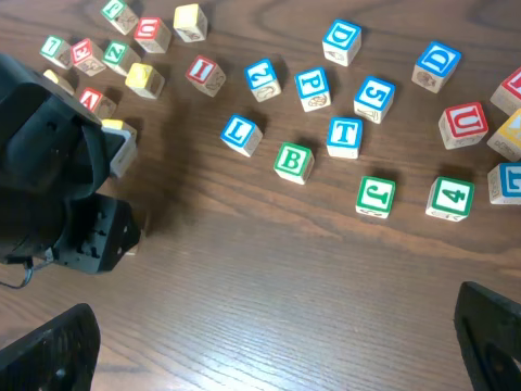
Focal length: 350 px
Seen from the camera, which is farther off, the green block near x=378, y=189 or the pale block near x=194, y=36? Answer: pale block
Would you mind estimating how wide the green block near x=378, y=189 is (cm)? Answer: 3.0
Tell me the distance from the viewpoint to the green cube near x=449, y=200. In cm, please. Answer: 30.1
